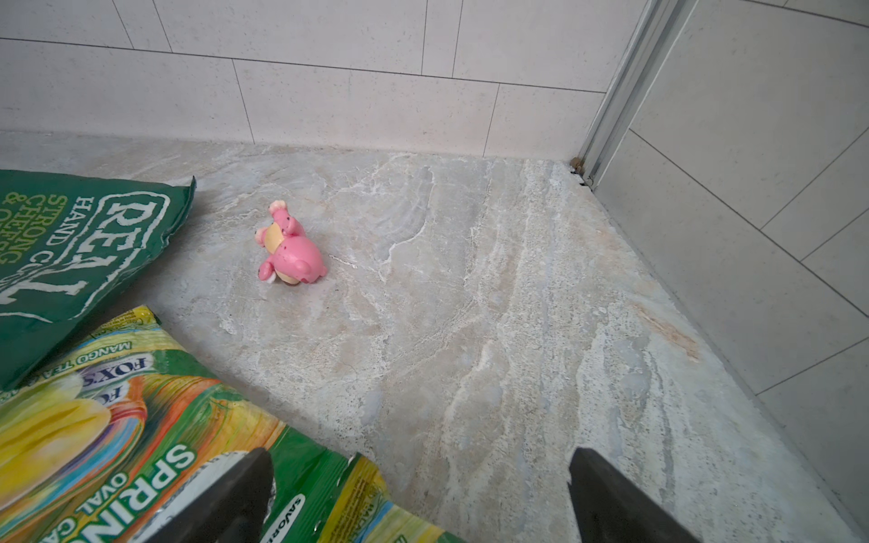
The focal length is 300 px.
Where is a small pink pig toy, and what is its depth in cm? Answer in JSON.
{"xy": [294, 261], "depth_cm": 21.2}
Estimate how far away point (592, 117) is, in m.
0.42
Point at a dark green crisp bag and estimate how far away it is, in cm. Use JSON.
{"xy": [83, 229], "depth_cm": 22.9}
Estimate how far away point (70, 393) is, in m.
0.15
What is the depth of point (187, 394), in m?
0.16
